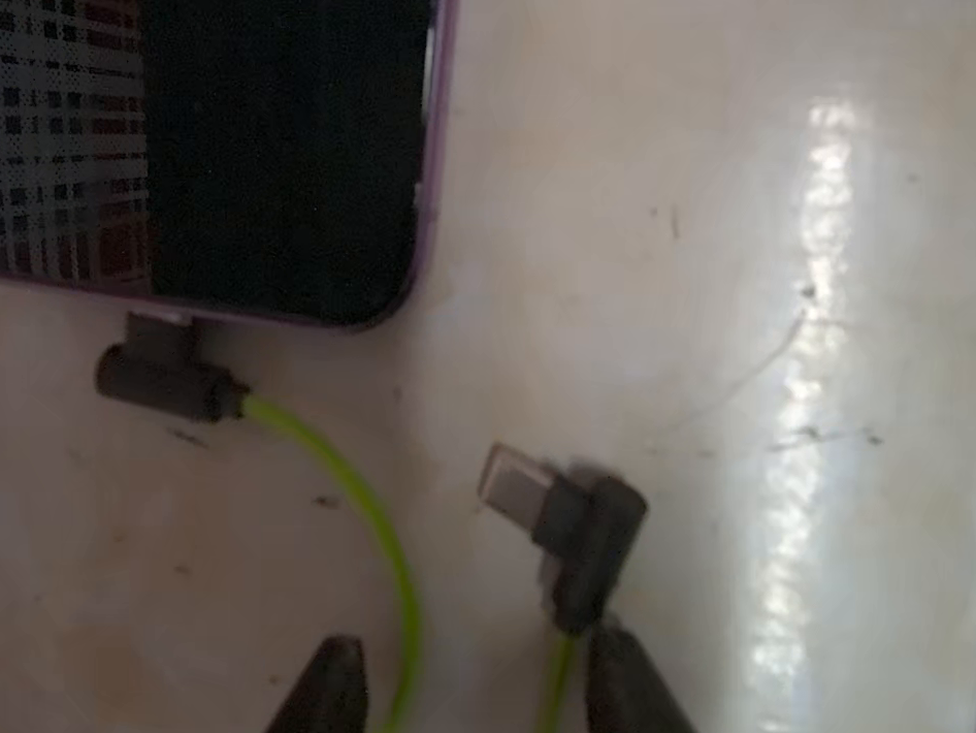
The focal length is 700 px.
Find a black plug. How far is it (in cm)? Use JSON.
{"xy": [153, 374], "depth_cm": 9.6}
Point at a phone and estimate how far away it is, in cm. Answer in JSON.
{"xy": [153, 150], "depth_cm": 9.1}
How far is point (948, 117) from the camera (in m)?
0.08
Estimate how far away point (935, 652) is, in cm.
9.1
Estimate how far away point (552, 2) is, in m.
0.09
